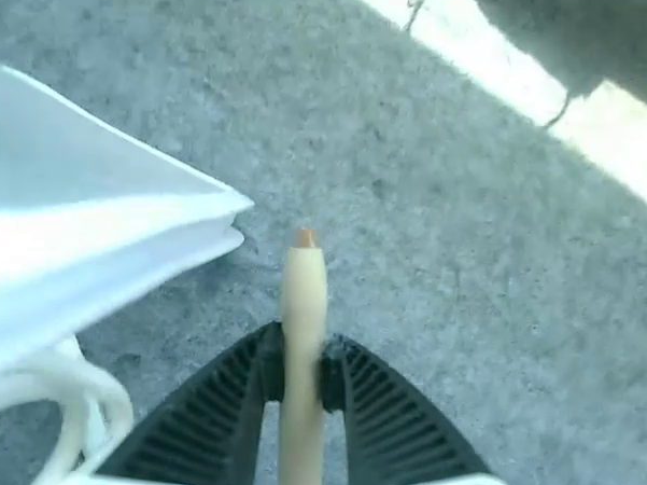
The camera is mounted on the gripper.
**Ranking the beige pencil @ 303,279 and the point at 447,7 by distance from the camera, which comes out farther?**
The point at 447,7

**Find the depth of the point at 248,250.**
8.8 inches

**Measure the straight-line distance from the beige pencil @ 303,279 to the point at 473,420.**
5.5 inches

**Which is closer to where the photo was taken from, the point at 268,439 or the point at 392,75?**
The point at 268,439

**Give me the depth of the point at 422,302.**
9.0 inches

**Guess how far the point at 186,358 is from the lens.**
8.3 inches

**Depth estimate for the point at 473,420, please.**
8.5 inches

